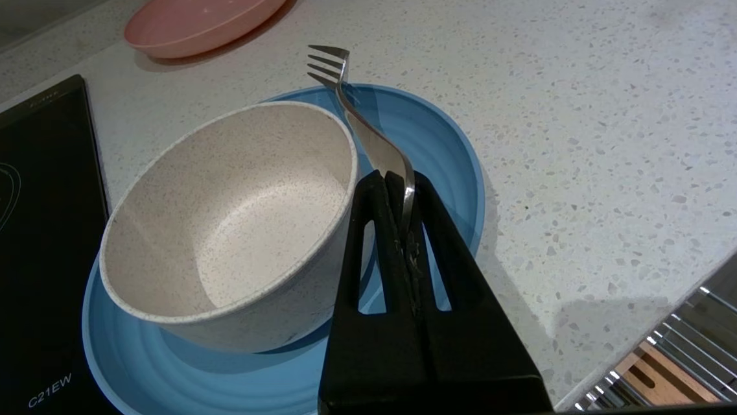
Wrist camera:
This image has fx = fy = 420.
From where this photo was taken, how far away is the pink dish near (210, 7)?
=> 19.3 inches
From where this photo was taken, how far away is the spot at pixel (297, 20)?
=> 16.0 inches
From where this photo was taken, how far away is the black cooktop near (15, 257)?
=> 10.9 inches
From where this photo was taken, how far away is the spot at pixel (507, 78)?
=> 10.3 inches
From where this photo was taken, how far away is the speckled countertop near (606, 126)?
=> 8.5 inches
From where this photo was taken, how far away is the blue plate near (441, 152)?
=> 8.5 inches
